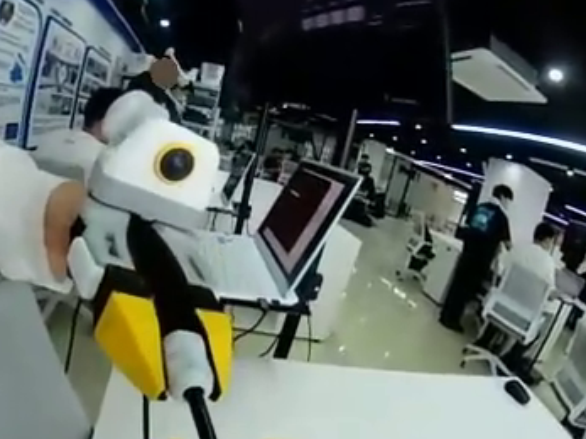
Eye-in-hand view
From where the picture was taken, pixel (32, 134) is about 80 in away.
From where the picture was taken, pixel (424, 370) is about 94 in away.
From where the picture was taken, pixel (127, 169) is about 8 in away.
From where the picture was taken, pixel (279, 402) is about 21 in away.
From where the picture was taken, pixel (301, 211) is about 28 in away.
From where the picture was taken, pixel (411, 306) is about 146 in away.
